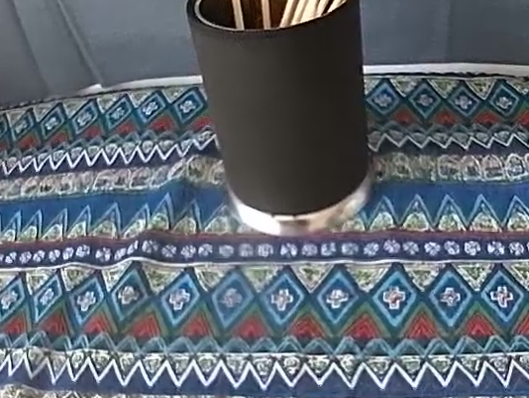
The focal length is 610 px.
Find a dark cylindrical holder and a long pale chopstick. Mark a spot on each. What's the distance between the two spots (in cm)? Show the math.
Dark cylindrical holder: at (286, 99), depth ≈ 35.8 cm
Long pale chopstick: at (237, 10), depth ≈ 38.0 cm
Gap across the image ≈ 8.1 cm
Depth gap = 38.0 - 35.8 = 2.2 cm
Total distance = √(gap across the image² + depth gap²) = √(8.1² + 2.2²) = 8.4 cm
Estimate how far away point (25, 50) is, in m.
0.524
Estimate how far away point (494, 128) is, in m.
0.504
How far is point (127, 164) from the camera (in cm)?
49.9
